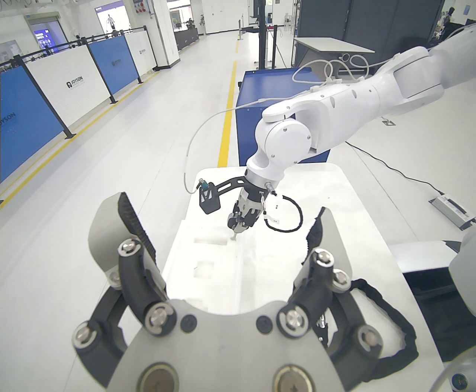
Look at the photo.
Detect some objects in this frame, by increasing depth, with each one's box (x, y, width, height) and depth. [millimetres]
1. white table: [163, 163, 280, 229]; 444 mm
2. white table: [294, 37, 81, 41]; 1955 mm
3. white barrier panel: [27, 46, 82, 80]; 2628 mm
4. black partition panel: [295, 0, 55, 65]; 2796 mm
5. blue barrier panel: [89, 36, 50, 58]; 3466 mm
6. wall display screen: [95, 0, 36, 33]; 4166 mm
7. white barrier panel: [125, 31, 32, 45]; 4289 mm
8. black partition panel: [174, 28, 25, 22]; 5596 mm

